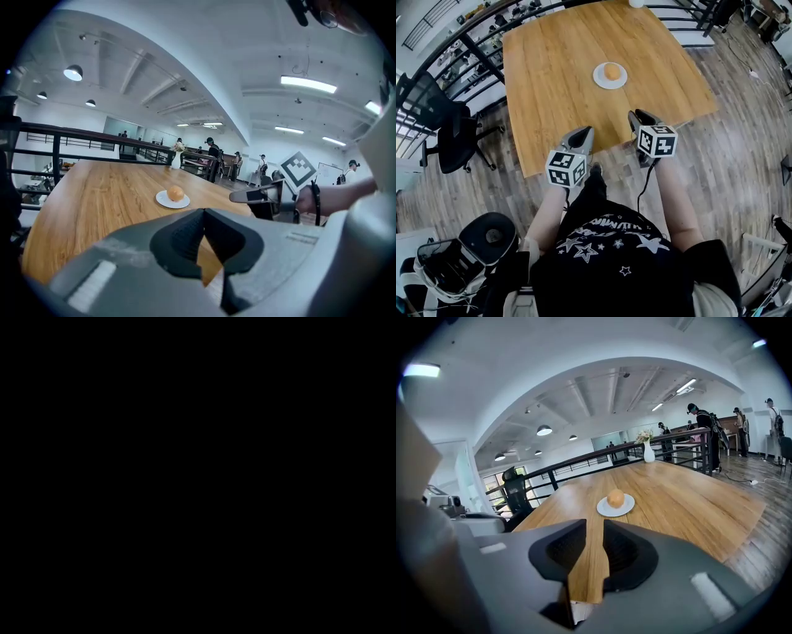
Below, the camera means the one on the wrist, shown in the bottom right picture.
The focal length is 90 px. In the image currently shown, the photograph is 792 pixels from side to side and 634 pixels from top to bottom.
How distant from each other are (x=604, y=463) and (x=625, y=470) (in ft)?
17.59

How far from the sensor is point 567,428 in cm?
575.1

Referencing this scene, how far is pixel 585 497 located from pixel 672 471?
1.828ft

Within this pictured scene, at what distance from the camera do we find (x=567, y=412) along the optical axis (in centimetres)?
440.1

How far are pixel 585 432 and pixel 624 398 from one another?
3.14 metres

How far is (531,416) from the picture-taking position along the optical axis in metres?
3.41

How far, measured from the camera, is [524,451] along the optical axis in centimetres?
491.2

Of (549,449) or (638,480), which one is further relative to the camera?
(549,449)

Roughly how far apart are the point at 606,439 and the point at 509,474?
6.11 m

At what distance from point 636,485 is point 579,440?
20.434 feet

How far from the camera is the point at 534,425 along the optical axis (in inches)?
163.11

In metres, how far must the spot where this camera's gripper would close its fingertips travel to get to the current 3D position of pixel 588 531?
0.21

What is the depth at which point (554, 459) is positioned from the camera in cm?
618.5

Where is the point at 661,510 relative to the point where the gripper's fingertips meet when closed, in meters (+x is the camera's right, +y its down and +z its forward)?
(0.227, 0.065, 0.153)

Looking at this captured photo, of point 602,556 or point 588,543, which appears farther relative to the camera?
point 588,543

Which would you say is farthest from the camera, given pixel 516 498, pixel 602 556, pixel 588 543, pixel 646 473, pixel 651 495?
pixel 516 498

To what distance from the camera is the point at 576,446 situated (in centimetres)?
613.2

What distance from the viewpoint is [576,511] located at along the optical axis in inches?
15.99

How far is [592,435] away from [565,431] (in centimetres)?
181.9

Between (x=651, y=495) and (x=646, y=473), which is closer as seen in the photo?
(x=651, y=495)

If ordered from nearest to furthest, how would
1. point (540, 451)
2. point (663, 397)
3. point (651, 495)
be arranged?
point (651, 495), point (663, 397), point (540, 451)

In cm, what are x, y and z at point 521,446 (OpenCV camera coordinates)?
(-446.2, -166.5, 466.9)

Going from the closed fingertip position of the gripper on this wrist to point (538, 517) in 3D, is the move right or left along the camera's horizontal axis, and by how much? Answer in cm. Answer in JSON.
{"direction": "left", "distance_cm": 29.0}

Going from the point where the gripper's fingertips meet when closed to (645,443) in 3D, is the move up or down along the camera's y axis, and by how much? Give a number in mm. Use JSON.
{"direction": "up", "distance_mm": 335}

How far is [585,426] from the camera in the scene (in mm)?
5854

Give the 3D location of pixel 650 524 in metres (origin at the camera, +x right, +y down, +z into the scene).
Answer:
(0.159, 0.145, 0.226)

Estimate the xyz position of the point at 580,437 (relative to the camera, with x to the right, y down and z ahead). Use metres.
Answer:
(-0.975, -2.484, 6.016)
